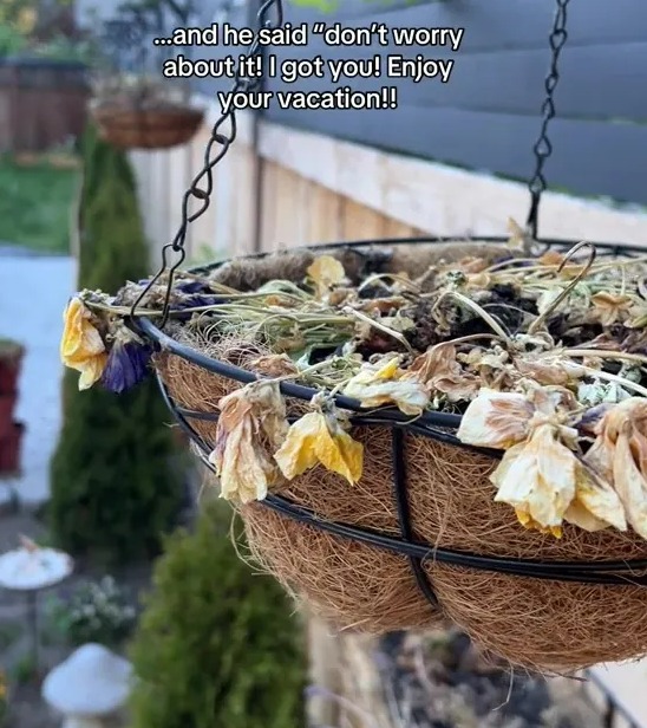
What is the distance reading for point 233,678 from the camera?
1468 mm

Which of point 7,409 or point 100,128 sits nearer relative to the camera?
point 100,128

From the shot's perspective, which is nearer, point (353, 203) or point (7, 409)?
point (353, 203)

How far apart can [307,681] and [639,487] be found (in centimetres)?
123

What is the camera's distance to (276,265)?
748mm

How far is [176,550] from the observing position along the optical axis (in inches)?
62.0

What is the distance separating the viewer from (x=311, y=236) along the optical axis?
2471 millimetres

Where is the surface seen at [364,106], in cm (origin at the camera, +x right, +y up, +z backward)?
(4, 22, -90)

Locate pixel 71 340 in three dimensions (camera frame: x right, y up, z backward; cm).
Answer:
(-13, 1, -53)

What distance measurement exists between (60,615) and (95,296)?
2818 millimetres

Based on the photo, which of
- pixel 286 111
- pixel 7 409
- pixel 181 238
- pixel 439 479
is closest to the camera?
pixel 439 479

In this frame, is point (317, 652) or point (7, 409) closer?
point (317, 652)

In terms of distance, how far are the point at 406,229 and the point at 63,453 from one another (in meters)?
1.99

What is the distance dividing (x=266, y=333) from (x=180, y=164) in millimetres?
4461

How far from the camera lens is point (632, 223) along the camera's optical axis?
3.36ft

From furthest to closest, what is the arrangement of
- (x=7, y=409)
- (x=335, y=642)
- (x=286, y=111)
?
(x=7, y=409), (x=286, y=111), (x=335, y=642)

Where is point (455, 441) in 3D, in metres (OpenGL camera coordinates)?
(0.05, -0.03, -0.39)

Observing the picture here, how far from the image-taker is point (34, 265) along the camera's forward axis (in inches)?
318

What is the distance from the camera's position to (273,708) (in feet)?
4.70

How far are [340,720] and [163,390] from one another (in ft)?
4.82

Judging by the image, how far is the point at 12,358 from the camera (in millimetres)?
3859

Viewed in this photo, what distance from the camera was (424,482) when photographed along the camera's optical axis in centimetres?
42

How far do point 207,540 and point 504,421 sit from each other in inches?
48.7
